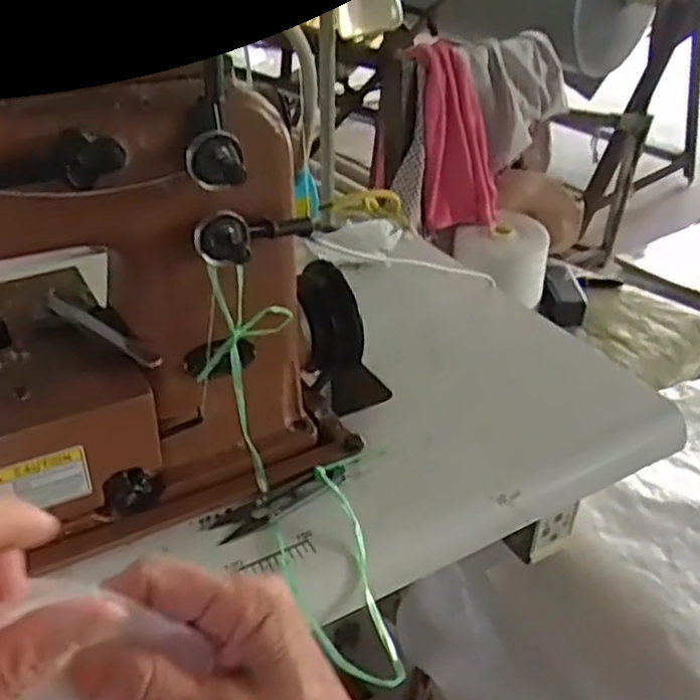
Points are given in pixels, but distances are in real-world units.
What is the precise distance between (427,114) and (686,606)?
807 millimetres

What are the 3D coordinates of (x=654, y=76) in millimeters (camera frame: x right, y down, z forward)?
(990, -888, 2392)

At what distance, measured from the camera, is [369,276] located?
0.795 m

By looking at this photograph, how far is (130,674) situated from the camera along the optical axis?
23.7cm

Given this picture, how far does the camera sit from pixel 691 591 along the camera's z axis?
687 mm

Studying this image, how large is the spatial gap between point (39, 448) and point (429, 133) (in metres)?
0.900

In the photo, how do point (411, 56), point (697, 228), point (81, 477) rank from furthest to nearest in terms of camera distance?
1. point (697, 228)
2. point (411, 56)
3. point (81, 477)

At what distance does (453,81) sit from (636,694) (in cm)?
91.5

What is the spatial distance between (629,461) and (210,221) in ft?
1.456

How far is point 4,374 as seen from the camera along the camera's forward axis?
45.3 cm

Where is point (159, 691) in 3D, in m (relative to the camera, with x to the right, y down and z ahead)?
(-0.061, 0.109, 0.236)

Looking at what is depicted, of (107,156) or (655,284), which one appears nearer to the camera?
(107,156)

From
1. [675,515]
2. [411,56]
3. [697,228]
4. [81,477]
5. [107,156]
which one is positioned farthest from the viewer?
[697,228]

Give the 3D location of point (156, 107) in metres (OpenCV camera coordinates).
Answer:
(-0.105, -0.131, 0.398)

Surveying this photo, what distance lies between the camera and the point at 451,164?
1.205 metres

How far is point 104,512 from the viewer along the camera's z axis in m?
0.482

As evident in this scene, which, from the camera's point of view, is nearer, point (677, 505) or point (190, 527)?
point (190, 527)

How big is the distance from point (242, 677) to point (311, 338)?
1.142ft

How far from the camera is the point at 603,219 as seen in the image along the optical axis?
233.5 centimetres

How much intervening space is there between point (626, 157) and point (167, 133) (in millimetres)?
2239

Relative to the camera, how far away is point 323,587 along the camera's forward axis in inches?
18.14

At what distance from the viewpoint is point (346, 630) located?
0.973 metres

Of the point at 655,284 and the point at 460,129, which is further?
the point at 655,284
